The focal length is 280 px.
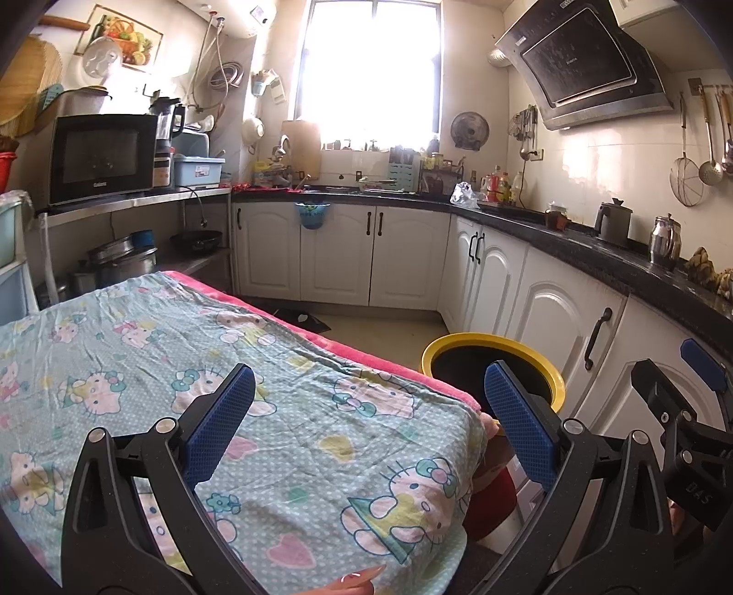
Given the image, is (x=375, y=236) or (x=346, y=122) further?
(x=346, y=122)

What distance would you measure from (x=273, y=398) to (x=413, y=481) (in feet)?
0.57

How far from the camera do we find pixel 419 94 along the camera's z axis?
5.825 ft

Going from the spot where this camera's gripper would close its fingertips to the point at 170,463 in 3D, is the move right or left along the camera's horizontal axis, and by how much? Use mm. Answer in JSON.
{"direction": "left", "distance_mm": 48}

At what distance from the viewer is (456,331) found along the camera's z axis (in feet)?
4.27

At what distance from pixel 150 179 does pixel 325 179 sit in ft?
4.68

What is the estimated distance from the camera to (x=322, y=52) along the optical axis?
1.67 meters

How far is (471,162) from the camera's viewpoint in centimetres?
183.7

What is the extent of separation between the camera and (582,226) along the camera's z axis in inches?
40.38

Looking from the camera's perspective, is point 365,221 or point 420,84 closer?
point 365,221

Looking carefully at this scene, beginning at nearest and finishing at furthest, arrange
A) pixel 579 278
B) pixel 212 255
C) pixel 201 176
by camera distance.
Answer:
pixel 579 278
pixel 201 176
pixel 212 255

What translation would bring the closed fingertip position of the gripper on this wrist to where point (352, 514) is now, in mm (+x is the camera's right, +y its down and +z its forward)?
(-10, 137, 37)

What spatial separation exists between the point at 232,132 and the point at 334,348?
1868mm

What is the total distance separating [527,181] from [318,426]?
1921 millimetres

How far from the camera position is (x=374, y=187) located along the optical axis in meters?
1.75

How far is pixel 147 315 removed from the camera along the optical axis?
409 millimetres

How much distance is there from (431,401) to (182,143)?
1.73 m

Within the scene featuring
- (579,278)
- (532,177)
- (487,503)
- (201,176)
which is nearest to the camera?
(487,503)

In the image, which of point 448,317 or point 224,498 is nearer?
point 224,498

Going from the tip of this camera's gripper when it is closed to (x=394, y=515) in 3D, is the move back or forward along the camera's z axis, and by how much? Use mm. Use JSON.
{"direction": "forward", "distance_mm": 36}

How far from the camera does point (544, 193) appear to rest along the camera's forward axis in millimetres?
1376

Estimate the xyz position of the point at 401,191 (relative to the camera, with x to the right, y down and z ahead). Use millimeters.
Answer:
(249, -701, 1879)

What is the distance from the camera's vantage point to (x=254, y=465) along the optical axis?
0.20 m

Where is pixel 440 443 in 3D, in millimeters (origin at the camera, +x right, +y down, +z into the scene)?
(73, 149, 241)

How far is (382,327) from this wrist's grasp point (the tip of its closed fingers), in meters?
1.53

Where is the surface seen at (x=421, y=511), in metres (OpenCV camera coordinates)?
(0.044, 0.173, 0.168)

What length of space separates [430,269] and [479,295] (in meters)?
0.55
